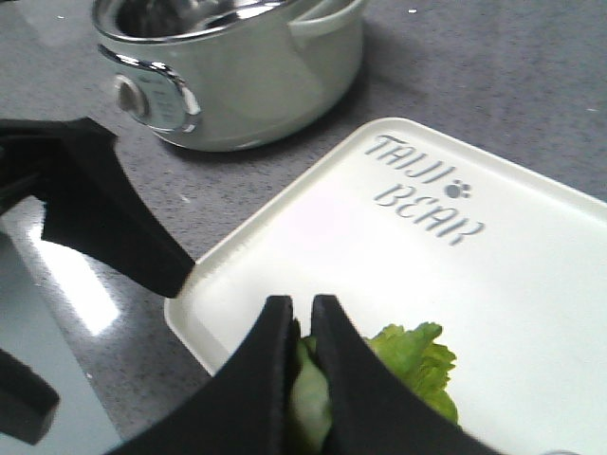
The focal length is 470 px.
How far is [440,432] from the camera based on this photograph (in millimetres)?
64

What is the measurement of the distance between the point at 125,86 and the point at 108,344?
8.30 inches

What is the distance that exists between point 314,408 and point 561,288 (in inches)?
10.68

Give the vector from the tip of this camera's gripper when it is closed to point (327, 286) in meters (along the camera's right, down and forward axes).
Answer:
(0.018, 0.023, 0.223)

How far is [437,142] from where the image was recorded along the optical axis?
0.414 m

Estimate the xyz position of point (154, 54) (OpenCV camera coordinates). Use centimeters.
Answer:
(-11.7, -12.6, 37.3)

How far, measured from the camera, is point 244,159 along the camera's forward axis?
45.8 centimetres

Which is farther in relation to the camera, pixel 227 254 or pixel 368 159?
pixel 368 159

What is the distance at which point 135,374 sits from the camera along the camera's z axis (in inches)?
13.12

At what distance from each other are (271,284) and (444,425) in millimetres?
290

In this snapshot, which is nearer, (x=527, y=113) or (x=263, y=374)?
(x=263, y=374)

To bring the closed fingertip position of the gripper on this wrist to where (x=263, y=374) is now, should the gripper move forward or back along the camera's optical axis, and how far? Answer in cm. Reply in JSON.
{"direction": "back", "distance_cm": 4.0}

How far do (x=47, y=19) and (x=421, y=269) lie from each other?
0.749 m

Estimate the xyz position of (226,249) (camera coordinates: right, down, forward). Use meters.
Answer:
(-0.061, 0.029, 0.376)

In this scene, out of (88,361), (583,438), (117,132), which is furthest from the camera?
(117,132)

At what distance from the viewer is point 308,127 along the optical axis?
471 millimetres

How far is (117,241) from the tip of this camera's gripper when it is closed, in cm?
12.3

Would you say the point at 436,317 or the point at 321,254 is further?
the point at 321,254

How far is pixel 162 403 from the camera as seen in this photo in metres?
0.317

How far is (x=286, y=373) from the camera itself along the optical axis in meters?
0.094

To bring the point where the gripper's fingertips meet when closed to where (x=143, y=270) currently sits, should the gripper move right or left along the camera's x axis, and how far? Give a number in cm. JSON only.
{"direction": "left", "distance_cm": 7.5}

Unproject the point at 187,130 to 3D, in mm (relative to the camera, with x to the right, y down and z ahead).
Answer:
(-102, -74, 418)

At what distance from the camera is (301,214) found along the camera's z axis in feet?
1.294

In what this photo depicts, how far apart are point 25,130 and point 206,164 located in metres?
0.280

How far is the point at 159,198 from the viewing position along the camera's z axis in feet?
1.455

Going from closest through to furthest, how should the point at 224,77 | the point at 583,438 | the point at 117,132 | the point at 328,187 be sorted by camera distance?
the point at 583,438, the point at 224,77, the point at 328,187, the point at 117,132

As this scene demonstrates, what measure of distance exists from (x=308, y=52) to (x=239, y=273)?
0.620 ft
